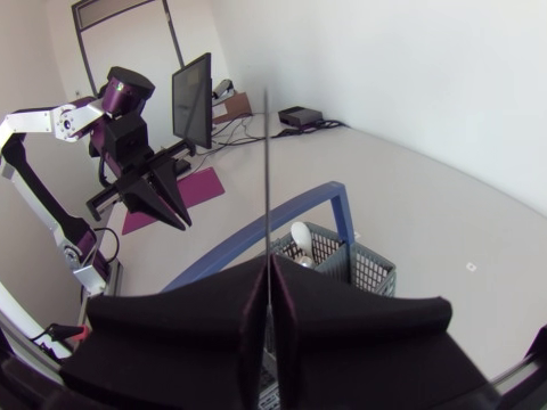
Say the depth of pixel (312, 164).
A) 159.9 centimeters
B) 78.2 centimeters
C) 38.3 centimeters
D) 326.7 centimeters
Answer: B
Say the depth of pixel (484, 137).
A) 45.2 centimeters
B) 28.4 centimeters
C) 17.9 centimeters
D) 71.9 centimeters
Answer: A
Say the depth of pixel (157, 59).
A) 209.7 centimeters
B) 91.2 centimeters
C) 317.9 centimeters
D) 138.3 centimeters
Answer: A
